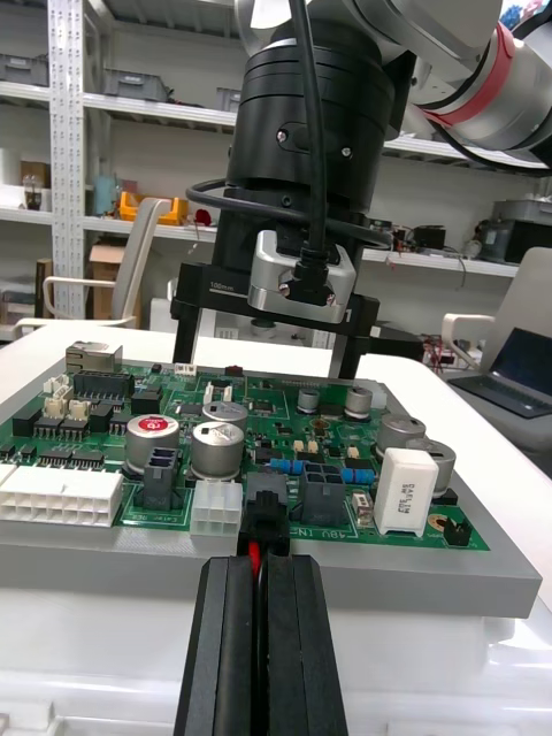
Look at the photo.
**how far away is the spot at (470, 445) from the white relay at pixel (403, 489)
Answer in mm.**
478 millimetres

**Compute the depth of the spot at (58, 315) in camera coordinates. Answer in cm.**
240.7 centimetres

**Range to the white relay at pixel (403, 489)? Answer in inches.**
5.3 inches

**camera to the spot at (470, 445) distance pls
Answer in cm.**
56.0 centimetres

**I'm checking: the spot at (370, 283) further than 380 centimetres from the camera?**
No

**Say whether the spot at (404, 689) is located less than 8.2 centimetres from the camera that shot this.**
No

